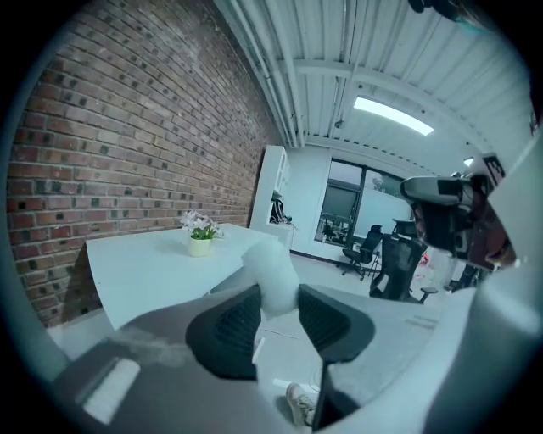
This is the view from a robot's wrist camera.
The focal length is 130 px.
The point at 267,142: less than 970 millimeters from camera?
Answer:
No
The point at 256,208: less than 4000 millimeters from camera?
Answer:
Yes
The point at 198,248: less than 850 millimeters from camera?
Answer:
Yes
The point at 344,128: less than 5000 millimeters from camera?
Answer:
Yes
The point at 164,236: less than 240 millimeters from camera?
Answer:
No
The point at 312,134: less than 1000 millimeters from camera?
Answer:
No
